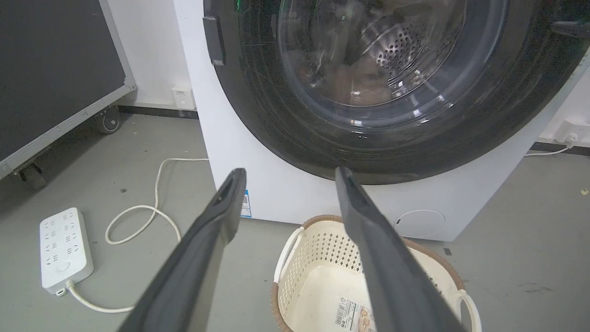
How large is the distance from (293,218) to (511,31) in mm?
529

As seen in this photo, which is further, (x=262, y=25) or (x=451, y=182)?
(x=451, y=182)

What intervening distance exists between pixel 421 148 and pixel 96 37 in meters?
1.142

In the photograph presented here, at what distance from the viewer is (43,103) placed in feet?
2.166

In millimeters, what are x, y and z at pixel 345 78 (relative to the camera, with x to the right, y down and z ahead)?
(92, -147, 397)

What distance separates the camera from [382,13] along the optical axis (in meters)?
0.327

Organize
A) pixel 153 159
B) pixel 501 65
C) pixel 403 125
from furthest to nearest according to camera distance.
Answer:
pixel 153 159 → pixel 403 125 → pixel 501 65

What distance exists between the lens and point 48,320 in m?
0.435

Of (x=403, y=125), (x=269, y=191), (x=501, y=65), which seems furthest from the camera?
(x=269, y=191)

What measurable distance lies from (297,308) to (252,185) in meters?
0.280

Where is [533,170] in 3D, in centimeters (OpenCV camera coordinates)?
(95.4, 3.6, 84.4)

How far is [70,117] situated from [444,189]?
1155mm

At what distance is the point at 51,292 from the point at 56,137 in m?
0.504

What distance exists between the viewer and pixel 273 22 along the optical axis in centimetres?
32.3

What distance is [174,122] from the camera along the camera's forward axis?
1085 mm

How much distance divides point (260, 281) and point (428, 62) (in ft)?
1.809

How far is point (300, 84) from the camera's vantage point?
1.289ft

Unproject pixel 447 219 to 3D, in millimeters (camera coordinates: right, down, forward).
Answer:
(363, 138, 519)

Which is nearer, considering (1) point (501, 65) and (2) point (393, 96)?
(1) point (501, 65)

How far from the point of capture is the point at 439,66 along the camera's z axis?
354mm

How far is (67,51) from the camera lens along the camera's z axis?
0.711m

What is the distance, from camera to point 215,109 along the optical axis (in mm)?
415

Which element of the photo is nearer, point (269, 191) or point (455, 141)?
point (455, 141)
